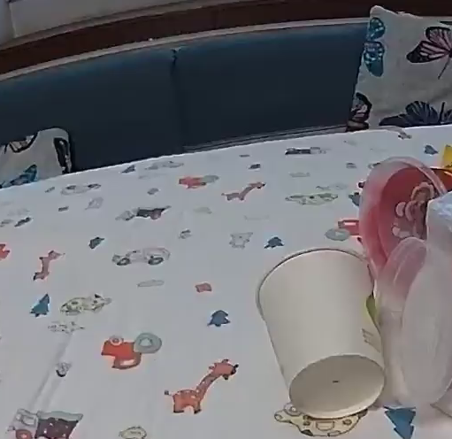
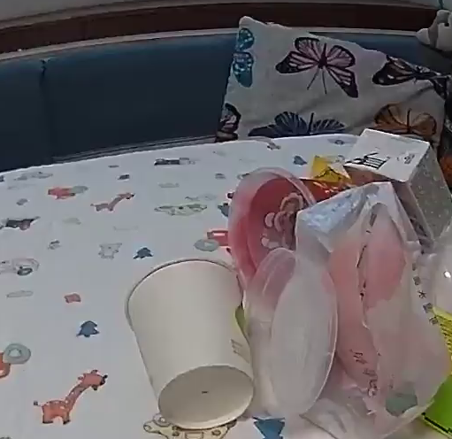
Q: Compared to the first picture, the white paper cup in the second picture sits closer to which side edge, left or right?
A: left
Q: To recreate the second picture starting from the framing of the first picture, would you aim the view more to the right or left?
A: right
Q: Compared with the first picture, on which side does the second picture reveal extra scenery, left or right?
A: right
